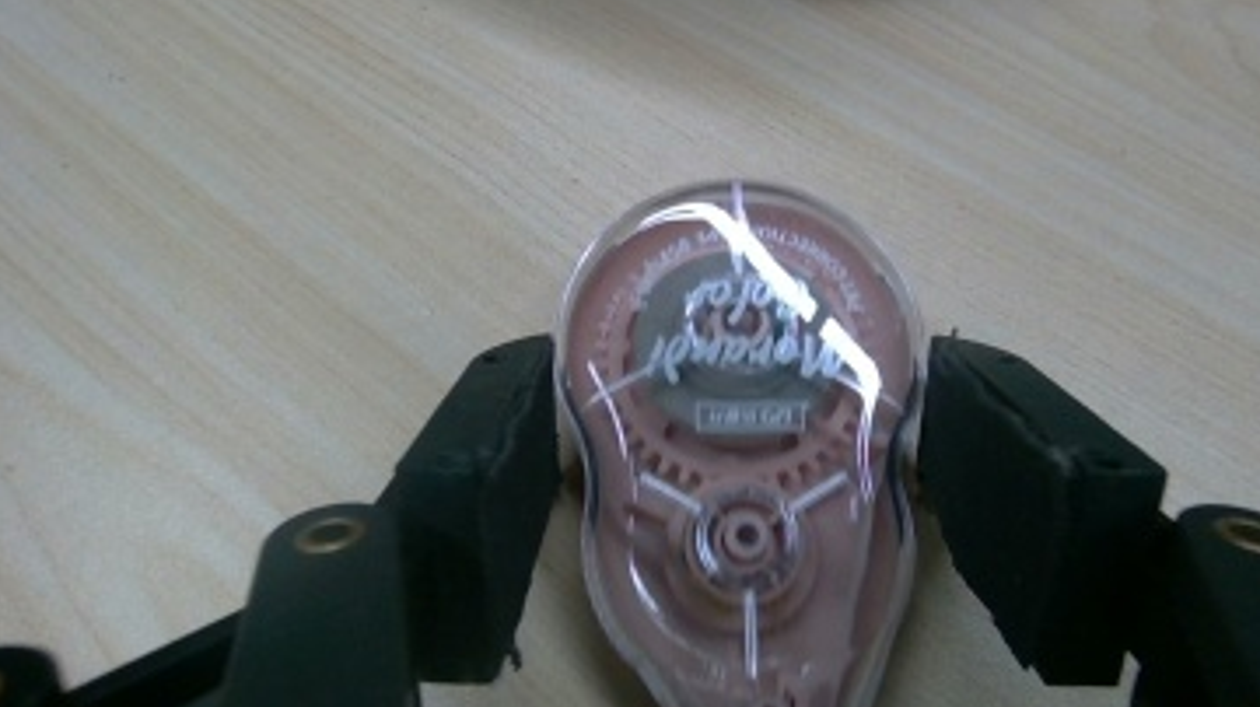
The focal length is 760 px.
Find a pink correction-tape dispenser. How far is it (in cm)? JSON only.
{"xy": [740, 372], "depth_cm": 8.6}
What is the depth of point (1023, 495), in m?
0.070
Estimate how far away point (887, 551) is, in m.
0.082
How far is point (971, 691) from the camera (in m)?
0.098
